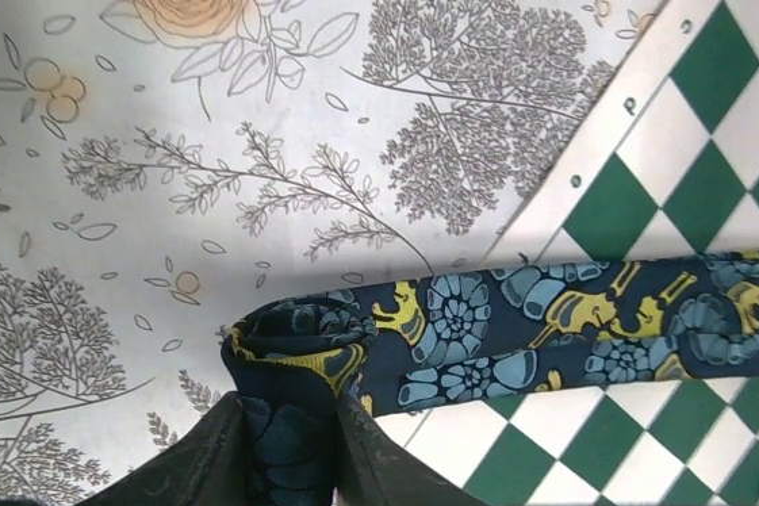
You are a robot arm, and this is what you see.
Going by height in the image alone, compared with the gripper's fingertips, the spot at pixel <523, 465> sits lower.
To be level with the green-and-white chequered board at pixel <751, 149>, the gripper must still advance 14.3 cm.
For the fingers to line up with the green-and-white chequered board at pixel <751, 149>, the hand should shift 20.1 cm to the right.
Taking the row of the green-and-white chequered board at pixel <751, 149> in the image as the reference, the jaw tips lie below it.
